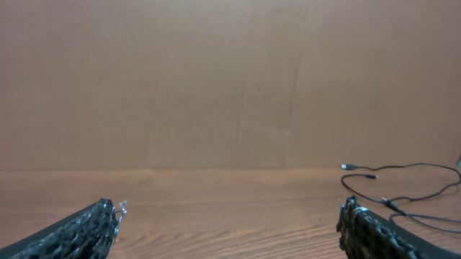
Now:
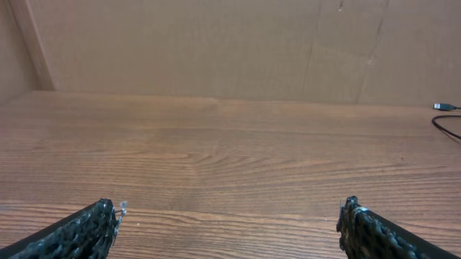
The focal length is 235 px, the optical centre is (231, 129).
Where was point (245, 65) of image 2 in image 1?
[181, 137]
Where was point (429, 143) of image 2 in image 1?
[339, 202]
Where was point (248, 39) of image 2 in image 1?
[183, 115]
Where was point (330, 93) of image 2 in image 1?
[259, 159]
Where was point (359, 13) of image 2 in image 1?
[274, 95]
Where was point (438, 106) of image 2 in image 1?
[344, 166]
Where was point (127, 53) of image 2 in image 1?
[58, 128]
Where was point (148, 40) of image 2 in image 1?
[82, 116]
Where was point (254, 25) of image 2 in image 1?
[188, 104]
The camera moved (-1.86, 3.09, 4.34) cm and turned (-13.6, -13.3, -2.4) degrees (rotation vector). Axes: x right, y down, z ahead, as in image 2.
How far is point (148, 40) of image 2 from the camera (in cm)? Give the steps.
In image 1: (82, 116)
Lens distortion: small
Corrected for the turn = (82, 116) rotated by (13.6, 13.3, 2.4) degrees = (147, 58)
Disparity in y = 58 - 40 = 18 px
Pixels from centre = 58 - 129 = -71 px
Depth = (focal length · move down - pixels from centre · move ahead) / disparity = (235 · 3.09 - (-71) · 4.34) / 18 = (726.15 - (-308.14)) / 18 = 1034.29 / 18 = 57.5 cm
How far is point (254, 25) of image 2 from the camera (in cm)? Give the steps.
In image 1: (188, 104)
Lens distortion: small
Corrected for the turn = (188, 104) rotated by (13.6, 13.3, 2.4) degrees = (245, 45)
Disparity in y = 45 - 25 = 20 px
Pixels from centre = 45 - 129 = -84 px
Depth = (focal length · move down - pixels from centre · move ahead) / disparity = (235 · 3.09 - (-84) · 4.34) / 20 = (726.15 - (-364.56)) / 20 = 1090.71 / 20 = 54.5 cm
